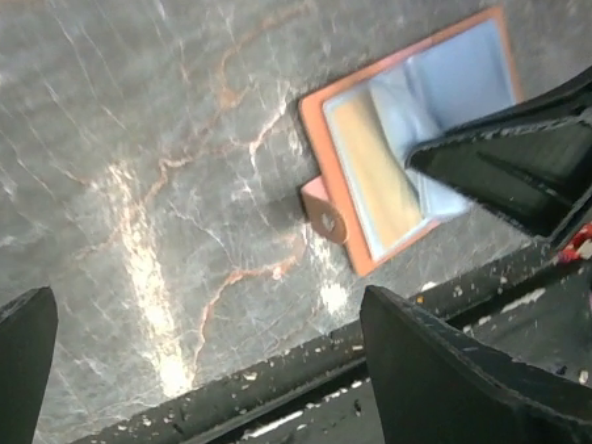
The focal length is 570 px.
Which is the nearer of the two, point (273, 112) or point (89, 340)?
point (89, 340)

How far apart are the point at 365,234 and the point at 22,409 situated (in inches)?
8.89

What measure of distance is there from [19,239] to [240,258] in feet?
0.35

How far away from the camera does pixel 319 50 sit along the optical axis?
30.1 centimetres

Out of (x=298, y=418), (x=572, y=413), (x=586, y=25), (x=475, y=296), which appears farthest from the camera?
(x=586, y=25)

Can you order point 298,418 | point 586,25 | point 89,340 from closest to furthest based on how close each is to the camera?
point 89,340 < point 298,418 < point 586,25

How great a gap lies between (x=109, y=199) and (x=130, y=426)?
0.11 m

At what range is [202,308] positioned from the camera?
274 millimetres

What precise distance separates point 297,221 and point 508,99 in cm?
16.9

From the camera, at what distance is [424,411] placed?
0.11 m

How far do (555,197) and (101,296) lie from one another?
0.22 meters

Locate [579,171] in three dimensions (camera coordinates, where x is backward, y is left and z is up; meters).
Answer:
(-0.291, -0.133, 0.024)

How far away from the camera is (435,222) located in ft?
1.14

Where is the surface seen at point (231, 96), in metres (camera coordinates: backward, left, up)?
(-0.274, 0.032, 0.060)

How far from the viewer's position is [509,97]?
1.241ft

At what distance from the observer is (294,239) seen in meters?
0.30

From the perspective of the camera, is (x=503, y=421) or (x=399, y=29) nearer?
(x=503, y=421)

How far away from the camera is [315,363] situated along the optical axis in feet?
1.05

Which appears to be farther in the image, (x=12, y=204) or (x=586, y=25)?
(x=586, y=25)

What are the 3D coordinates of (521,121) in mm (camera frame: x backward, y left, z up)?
(-292, -107, 48)

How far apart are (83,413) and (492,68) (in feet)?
1.00

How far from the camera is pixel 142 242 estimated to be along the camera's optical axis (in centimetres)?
25.5

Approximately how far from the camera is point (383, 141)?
1.039ft
